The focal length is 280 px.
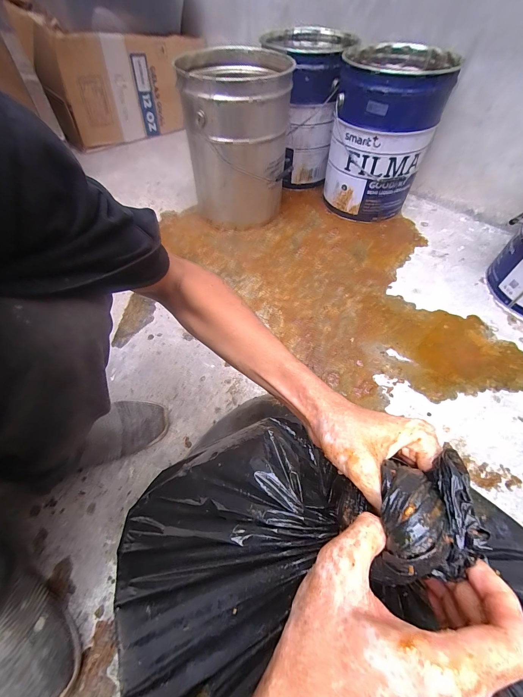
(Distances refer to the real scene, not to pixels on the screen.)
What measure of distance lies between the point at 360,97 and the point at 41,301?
0.856 meters

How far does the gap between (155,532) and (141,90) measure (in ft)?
5.018

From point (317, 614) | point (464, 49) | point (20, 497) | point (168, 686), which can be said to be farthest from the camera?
point (464, 49)

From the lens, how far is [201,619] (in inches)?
9.36

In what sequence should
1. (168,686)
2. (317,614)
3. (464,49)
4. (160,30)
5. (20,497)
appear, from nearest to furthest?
1. (317,614)
2. (168,686)
3. (20,497)
4. (464,49)
5. (160,30)

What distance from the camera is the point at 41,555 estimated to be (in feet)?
1.403

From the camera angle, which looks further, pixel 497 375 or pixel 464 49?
pixel 464 49

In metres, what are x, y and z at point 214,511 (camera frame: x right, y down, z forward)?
(-0.043, 0.150, 0.259)

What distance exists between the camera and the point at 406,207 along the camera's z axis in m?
0.957

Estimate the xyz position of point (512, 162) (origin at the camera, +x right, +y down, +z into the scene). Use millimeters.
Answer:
(669, -496, 753)

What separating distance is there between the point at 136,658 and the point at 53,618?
211mm

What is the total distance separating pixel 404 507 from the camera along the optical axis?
168 mm

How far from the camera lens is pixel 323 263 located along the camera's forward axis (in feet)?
2.654

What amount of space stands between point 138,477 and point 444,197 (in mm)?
1142

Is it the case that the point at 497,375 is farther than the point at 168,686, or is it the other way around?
the point at 497,375

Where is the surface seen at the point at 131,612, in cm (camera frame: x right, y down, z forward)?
(-12.3, 25.1, 26.8)

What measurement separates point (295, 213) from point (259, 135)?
0.968 ft

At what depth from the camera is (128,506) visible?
1.526 ft

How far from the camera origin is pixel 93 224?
0.191 m

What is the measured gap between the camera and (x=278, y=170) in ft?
2.556

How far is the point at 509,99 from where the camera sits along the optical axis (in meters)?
0.674

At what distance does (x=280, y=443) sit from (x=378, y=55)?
1.028 meters

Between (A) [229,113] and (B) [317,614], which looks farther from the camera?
(A) [229,113]
